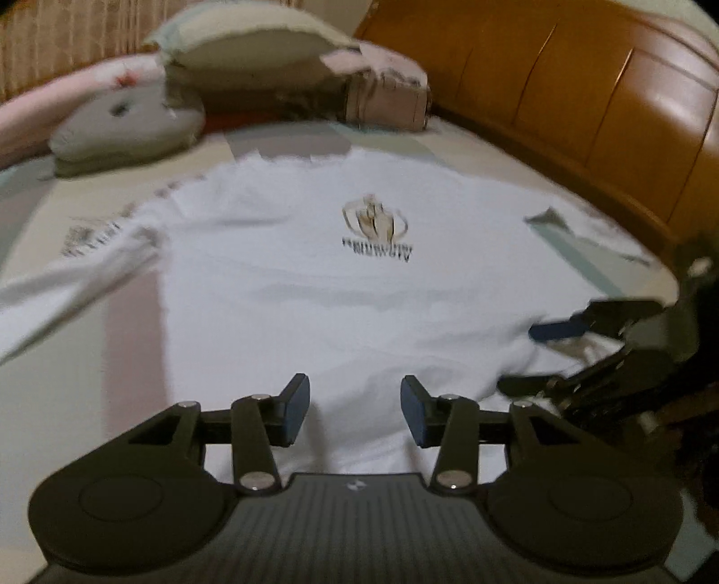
How far into the scene is the spot at pixel 326,134, counting from the camera? Reply in plain English.
The spot at pixel 326,134 sits 63.1 centimetres from the camera.

Depth check: which is nearer the camera, the spot at pixel 411,337 or the spot at pixel 363,151? Reply in plain English.
From the camera's viewpoint, the closer of the spot at pixel 411,337 and the spot at pixel 363,151 is the spot at pixel 411,337.

Is it more than 37 centimetres from the camera to the spot at pixel 484,127? (Y/N)
Y

Which has the larger distance to the camera, the spot at pixel 246,97 or the spot at pixel 326,347? Reply in plain English.
Comparing how far the spot at pixel 246,97 and the spot at pixel 326,347 are from the camera, the farther is the spot at pixel 246,97.

At what distance from the camera does the spot at pixel 228,307 appear? Reply in plain English.
Judging by eye, the spot at pixel 228,307 is 25.2 centimetres from the camera.

Give an estimate of the distance between the spot at pixel 326,134 and the spot at pixel 246,97. Reply in plain English.
The spot at pixel 326,134 and the spot at pixel 246,97 are 25.7 centimetres apart.

What's the as-the-crow-flies distance from the spot at pixel 363,151 to the spot at pixel 228,307? Reply in plain English.
Measured point to point, the spot at pixel 363,151 and the spot at pixel 228,307 are 41.1 centimetres apart.

